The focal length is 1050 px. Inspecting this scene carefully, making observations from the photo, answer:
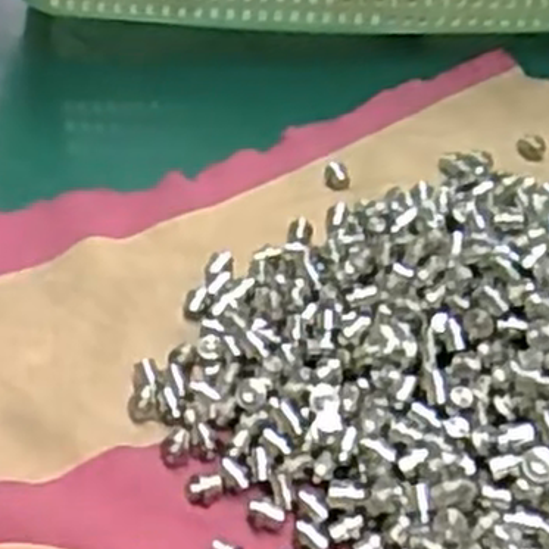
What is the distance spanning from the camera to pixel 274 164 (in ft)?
1.186

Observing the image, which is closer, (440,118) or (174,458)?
(174,458)

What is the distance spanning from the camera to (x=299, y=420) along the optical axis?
28.1 cm

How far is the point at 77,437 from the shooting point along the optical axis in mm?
280

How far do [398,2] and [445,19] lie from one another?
0.020 m

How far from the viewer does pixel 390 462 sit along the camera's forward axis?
0.884ft

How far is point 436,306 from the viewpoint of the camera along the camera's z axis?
11.73 inches

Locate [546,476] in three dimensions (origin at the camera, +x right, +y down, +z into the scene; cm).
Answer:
(6.4, 4.7, 26.4)

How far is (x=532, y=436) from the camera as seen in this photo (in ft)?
0.871

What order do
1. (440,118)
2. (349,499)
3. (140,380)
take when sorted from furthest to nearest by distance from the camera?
(440,118), (140,380), (349,499)

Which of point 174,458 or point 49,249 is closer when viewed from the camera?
point 174,458

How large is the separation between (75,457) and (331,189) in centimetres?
13.0

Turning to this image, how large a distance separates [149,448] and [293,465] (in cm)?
3.8

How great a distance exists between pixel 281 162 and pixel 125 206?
0.058 m

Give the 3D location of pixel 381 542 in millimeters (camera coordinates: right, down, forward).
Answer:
(25, 63, 259)

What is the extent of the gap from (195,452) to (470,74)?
0.195 meters

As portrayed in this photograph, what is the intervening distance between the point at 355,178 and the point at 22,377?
0.431ft

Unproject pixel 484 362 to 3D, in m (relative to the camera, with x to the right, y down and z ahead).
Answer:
(0.055, 0.023, 0.285)

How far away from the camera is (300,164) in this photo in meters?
0.362

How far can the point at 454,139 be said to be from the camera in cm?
37.3

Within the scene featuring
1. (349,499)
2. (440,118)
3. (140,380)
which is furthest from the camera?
(440,118)

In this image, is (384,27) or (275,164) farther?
(384,27)

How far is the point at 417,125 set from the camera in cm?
37.9
